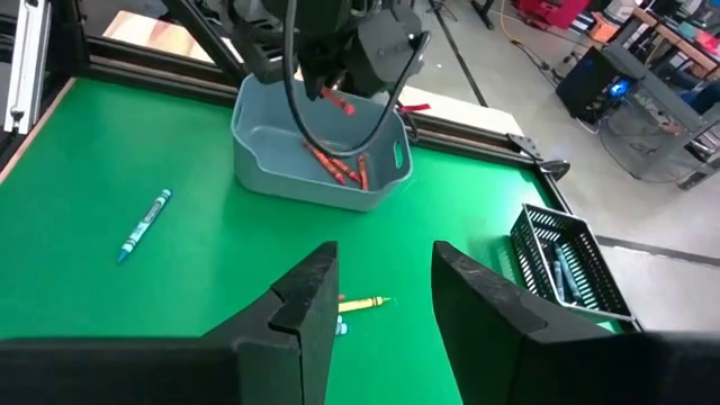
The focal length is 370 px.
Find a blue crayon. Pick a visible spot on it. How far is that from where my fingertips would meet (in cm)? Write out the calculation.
Where the fingertips would meet: at (393, 263), depth ≈ 10.9 cm
Blue crayon: at (143, 225), depth ≈ 34.4 cm
Ahead = object depth - fingertip depth = 34.4 - 10.9 = 23.5 cm
Right of the fingertips ≈ -21.3 cm
Down from the fingertips ≈ 0.5 cm
Distance = sqrt(ahead^2 + right^2 + down^2) = sqrt(23.5^2 + (-21.3)^2 + 0.5^2) = 31.7 cm
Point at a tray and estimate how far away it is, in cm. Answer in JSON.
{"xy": [270, 158], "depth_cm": 46.6}
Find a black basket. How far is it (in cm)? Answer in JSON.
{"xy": [563, 270], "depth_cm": 50.3}
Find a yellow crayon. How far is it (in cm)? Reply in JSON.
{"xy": [362, 303], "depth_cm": 37.3}
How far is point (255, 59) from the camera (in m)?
0.28
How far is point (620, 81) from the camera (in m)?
2.96
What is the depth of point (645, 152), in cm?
307.3
